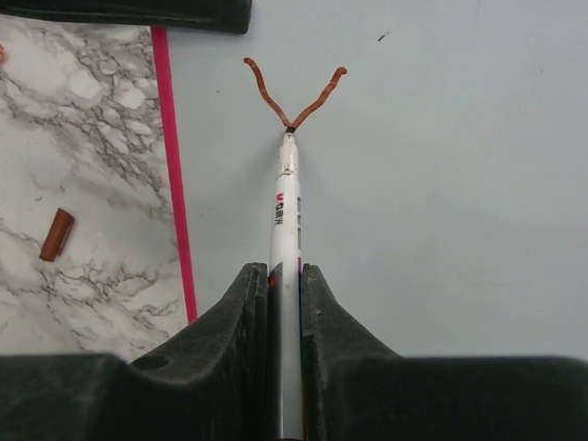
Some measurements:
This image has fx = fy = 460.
how far behind the marker located at (285, 214), depth-wise, is the whiteboard located at (506, 172)? Tell me briefly.
Answer: The gap is 0.052 metres.
Tell me: the surface at (22, 80) or the surface at (377, 209), which is nearer the camera? Tell me briefly.
Answer: Looks like the surface at (377, 209).
Tell me the distance from the viewpoint to the surface at (268, 178). Tell me briefly.
Answer: Roughly 0.211 metres.
Is it the surface at (385, 37) or the surface at (66, 336) that's farther from the camera? Tell me briefly.
Answer: It would be the surface at (66, 336).
